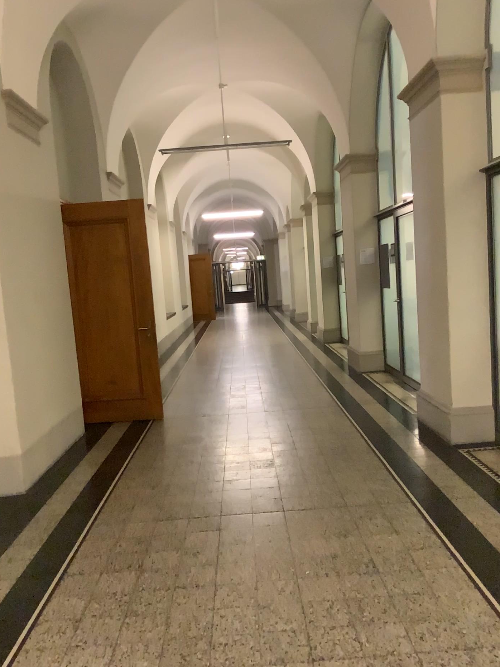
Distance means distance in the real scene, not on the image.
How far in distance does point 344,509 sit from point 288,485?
1.81 feet

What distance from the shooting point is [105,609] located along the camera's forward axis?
8.68ft

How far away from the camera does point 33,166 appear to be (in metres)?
4.91

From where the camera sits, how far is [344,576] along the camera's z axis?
2.78 metres

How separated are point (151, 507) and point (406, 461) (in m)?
1.91

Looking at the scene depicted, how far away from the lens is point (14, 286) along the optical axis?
14.0 feet

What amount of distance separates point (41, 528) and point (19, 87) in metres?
3.41

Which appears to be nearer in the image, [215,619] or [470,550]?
[215,619]

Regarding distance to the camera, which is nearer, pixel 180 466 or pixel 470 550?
pixel 470 550

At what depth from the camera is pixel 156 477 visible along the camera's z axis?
4.34 metres

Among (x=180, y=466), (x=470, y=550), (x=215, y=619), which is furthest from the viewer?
(x=180, y=466)

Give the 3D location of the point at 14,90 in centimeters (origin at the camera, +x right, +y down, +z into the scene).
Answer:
(-185, -191, 449)

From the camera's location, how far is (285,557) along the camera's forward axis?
300 centimetres

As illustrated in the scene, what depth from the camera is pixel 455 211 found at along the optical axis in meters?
4.57

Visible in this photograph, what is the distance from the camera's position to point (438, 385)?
15.8 feet

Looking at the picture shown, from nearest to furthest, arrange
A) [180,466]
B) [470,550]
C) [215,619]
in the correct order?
1. [215,619]
2. [470,550]
3. [180,466]

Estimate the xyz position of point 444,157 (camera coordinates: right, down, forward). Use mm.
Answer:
(1546, -1398, 4557)

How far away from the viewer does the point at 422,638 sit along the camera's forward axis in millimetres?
2293

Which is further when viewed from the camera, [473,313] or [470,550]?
[473,313]

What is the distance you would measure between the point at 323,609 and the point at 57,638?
1.16m

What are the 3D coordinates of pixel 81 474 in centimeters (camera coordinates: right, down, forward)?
(-133, 111, 450)

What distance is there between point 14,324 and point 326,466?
256 centimetres

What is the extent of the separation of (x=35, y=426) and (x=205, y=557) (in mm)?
2168
